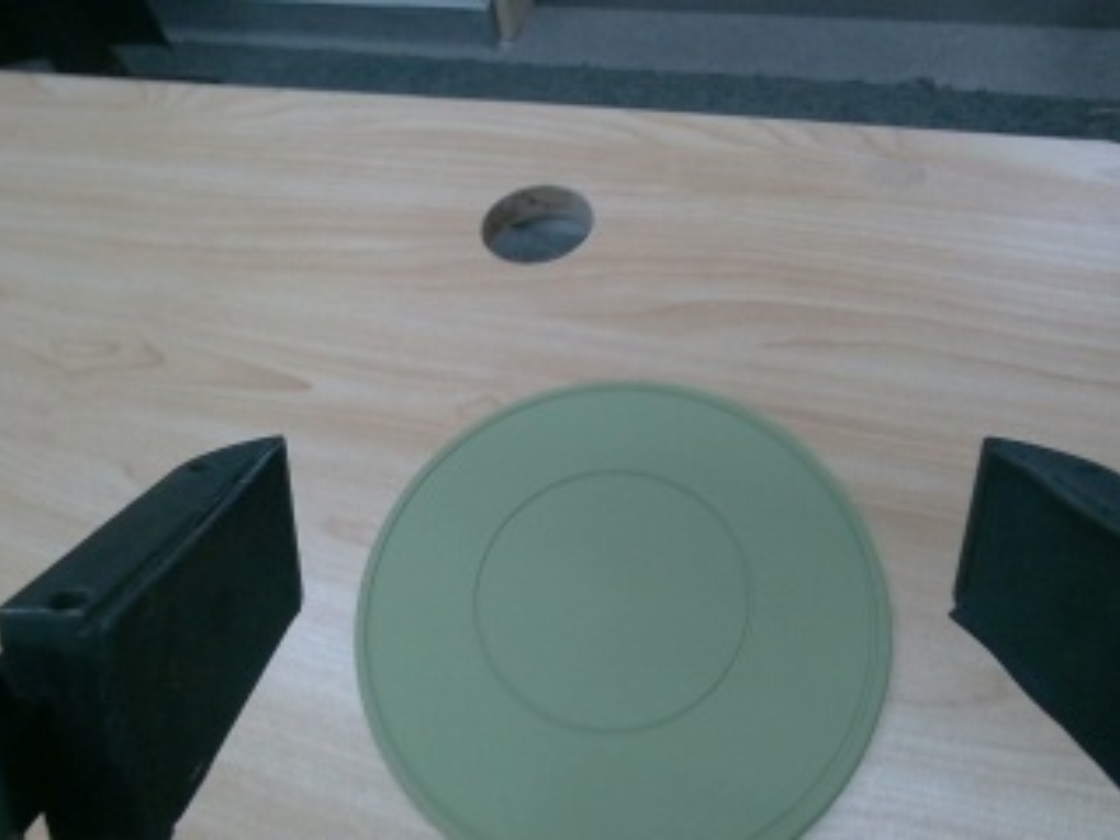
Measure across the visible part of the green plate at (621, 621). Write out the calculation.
True size ~ 15.7 cm
Edge pixels: (362, 612), (887, 612)
Size in the image = 887 - 362 = 525 px
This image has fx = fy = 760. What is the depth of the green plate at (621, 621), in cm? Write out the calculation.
Depth = focal length * true size / size in the image = 760 * 15.7 / 525 = 22.7 cm
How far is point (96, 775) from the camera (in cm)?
6.0
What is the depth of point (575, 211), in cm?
34.9
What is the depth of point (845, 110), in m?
1.239
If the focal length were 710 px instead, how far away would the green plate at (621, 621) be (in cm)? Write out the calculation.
Depth = focal length * true size / size in the image = 710 * 15.7 / 525 = 21.2 cm
